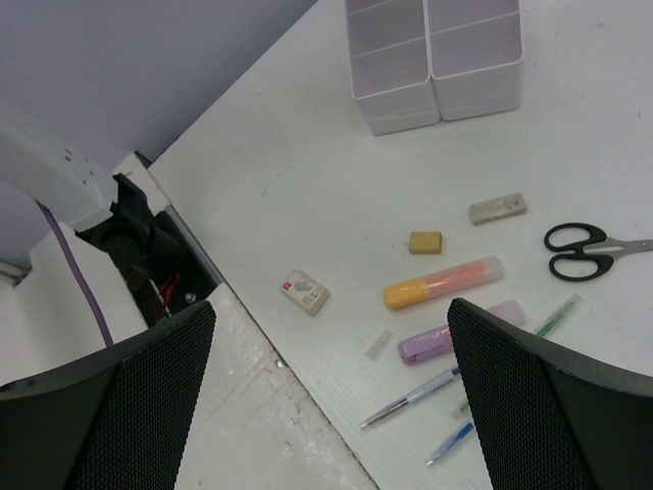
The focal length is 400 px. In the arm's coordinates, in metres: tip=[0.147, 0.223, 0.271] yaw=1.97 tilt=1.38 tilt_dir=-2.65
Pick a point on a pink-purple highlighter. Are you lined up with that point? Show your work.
Pink-purple highlighter: at (430, 344)
Going straight down, the gripper lands at: (452, 395)
Gap right in the image: about -0.013 m
Gap up in the image: about 0.044 m
Image right, in the arm's axes = (cos(yaw), sin(yaw)) = (cos(1.97), sin(1.97)) = (-0.389, 0.921)
Image up, in the arm's axes = (-sin(yaw), cos(yaw)) = (-0.921, -0.389)
Move = gap right * image right + gap up * image up = -0.013 * (-0.389, 0.921) + 0.044 * (-0.921, -0.389) = (-0.035, -0.029) m
New position = tip + move = (0.147, 0.223) + (-0.035, -0.029) = (0.112, 0.194) m
Distance to move = sqrt((-0.035)^2 + (-0.029)^2) = 0.045 m
Lined up (within 0.02 m)? 0.045 >= 0.02, so no
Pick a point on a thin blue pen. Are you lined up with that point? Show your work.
Thin blue pen: at (445, 448)
Going straight down, the gripper lands at: (452, 395)
Gap right in the image: about -0.011 m
Gap up in the image: about -0.044 m
Image right, in the arm's axes = (cos(yaw), sin(yaw)) = (cos(1.97), sin(1.97)) = (-0.389, 0.921)
Image up, in the arm's axes = (-sin(yaw), cos(yaw)) = (-0.921, -0.389)
Move = gap right * image right + gap up * image up = -0.011 * (-0.389, 0.921) + (-0.044) * (-0.921, -0.389) = (0.045, 0.007) m
New position = tip + move = (0.147, 0.223) + (0.045, 0.007) = (0.192, 0.230) m
Distance to move = sqrt(0.045^2 + 0.007^2) = 0.046 m
Lined up (within 0.02 m)? 0.046 >= 0.02, so no
